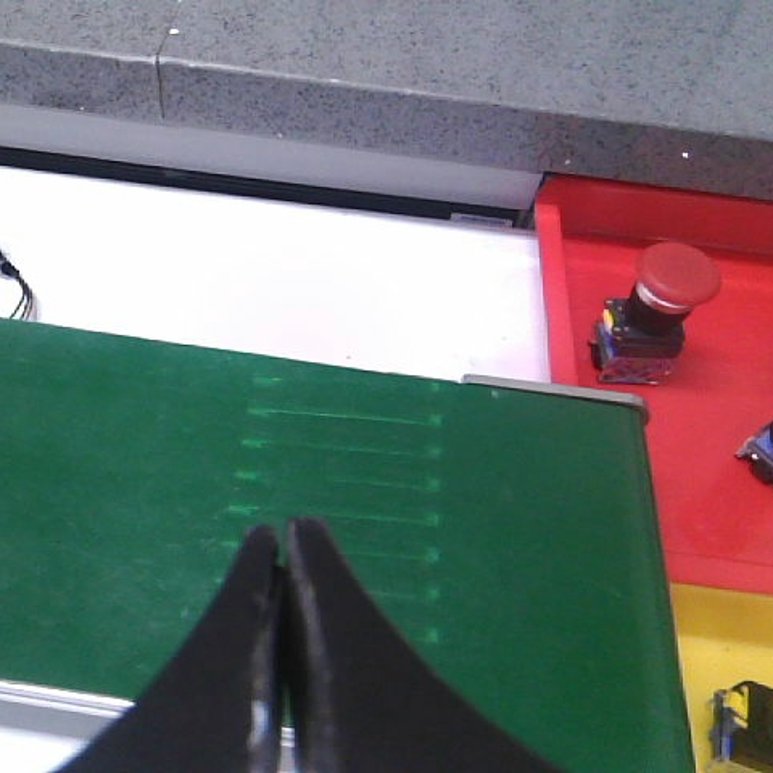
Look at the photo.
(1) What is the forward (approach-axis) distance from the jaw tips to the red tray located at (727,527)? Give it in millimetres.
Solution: ~217 millimetres
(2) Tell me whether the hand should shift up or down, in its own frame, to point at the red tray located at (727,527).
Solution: down
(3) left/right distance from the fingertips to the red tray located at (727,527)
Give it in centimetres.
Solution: 20.5 centimetres to the right
